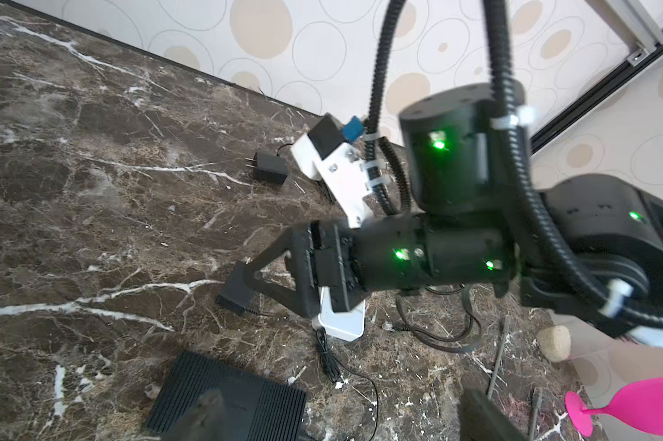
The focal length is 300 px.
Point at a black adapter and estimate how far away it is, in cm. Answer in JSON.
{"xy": [270, 168], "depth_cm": 46.2}
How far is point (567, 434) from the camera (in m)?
0.547
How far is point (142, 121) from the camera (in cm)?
42.0
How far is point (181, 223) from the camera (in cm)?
37.7
